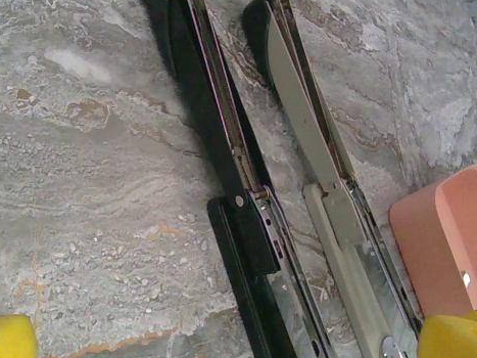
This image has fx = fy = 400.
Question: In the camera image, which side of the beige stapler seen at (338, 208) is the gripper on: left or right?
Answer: Left.

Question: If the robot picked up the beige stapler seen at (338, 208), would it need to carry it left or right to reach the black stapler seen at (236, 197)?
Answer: Left.

